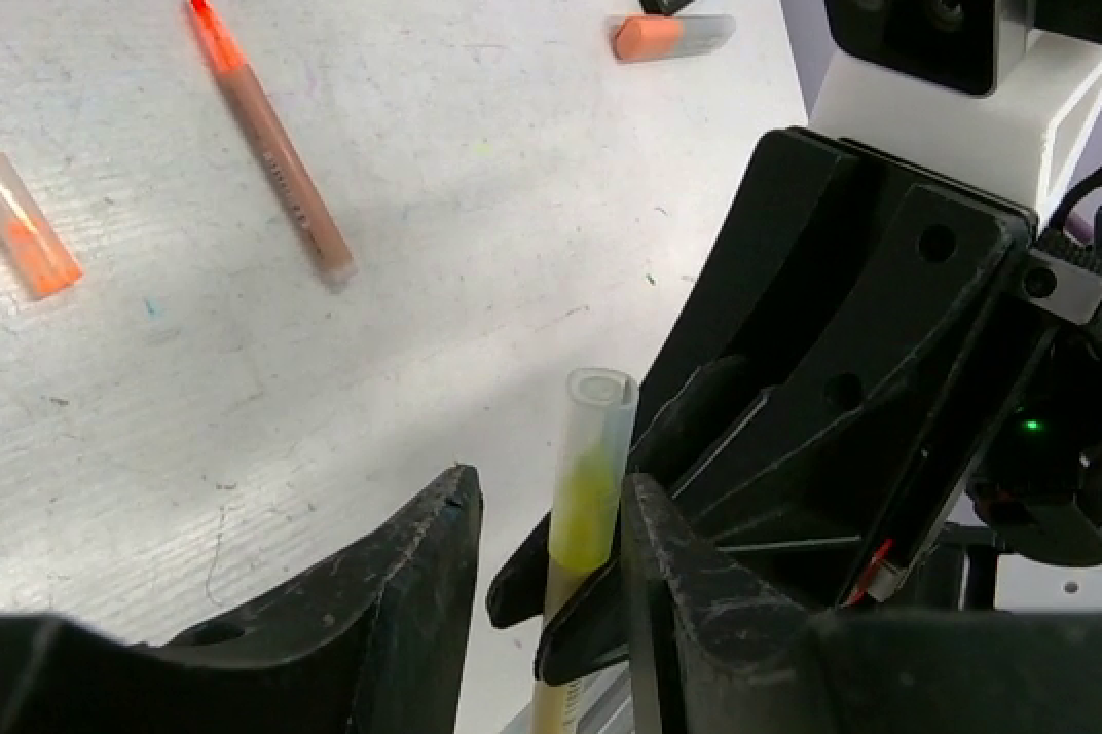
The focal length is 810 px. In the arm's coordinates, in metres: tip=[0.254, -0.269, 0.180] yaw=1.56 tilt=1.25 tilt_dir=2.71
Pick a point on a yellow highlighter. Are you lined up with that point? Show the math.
Yellow highlighter: at (603, 395)
Where the gripper would land if lowered straight down: (156, 504)
Gap right in the picture ≈ -0.003 m
Gap up in the picture ≈ 0.015 m
Picture right, in the arm's axes = (cos(yaw), sin(yaw)) = (cos(1.56), sin(1.56)) = (0.011, 1.000)
Picture up, in the arm's axes = (-sin(yaw), cos(yaw)) = (-1.000, 0.011)
Move = gap right × picture right + gap up × picture up = -0.003 × (0.011, 1.000) + 0.015 × (-1.000, 0.011) = (-0.015, -0.003) m
Goal = tip + move = (0.254, -0.269) + (-0.015, -0.003) = (0.239, -0.272) m
Length of the move = √((-0.015)² + (-0.003)²) = 0.015 m
Lined up (within 0.02 m)? 0.015 < 0.02, so yes
